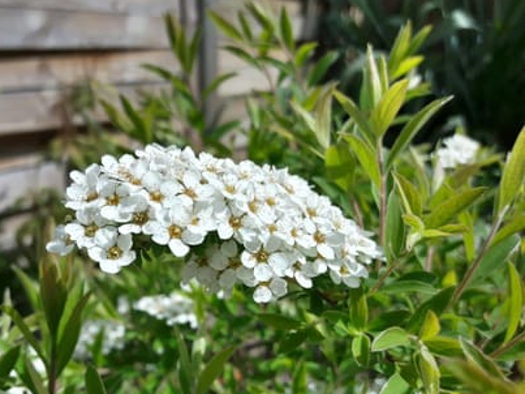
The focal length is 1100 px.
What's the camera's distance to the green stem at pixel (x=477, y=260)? 31.3 centimetres
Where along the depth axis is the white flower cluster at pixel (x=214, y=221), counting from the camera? 28.9 centimetres
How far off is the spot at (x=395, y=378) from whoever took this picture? 31.3 centimetres
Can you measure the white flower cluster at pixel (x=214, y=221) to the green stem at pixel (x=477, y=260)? 8.0 centimetres
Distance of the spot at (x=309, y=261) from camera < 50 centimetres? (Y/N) Y
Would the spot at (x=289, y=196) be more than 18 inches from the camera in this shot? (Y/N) N
